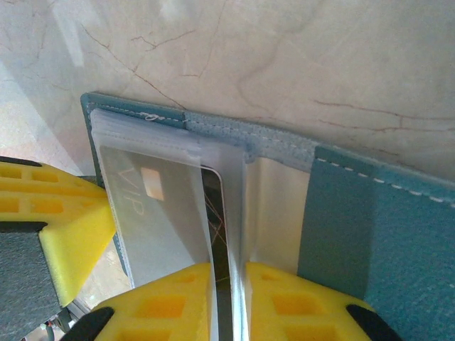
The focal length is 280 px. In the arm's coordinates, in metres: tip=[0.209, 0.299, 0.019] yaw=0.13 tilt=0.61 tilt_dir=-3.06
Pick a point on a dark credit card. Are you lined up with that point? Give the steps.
Dark credit card: at (217, 214)
Where the gripper would land, going straight down: (228, 276)
Error right in the picture: about -0.003 m
Error up in the picture: about 0.026 m
Picture right, in the arm's axes = (cos(yaw), sin(yaw)) = (cos(0.13), sin(0.13)) = (0.992, 0.130)
Picture up, in the arm's axes = (-sin(yaw), cos(yaw)) = (-0.130, 0.992)
Move = error right * picture right + error up * picture up = -0.003 * (0.992, 0.130) + 0.026 * (-0.130, 0.992) = (-0.006, 0.025) m
Goal = tip + move = (0.209, 0.299) + (-0.006, 0.025) = (0.203, 0.324) m
Length of the move = sqrt((-0.006)^2 + 0.025^2) = 0.026 m
Lined up (within 0.02 m)? 0.026 >= 0.02, so no
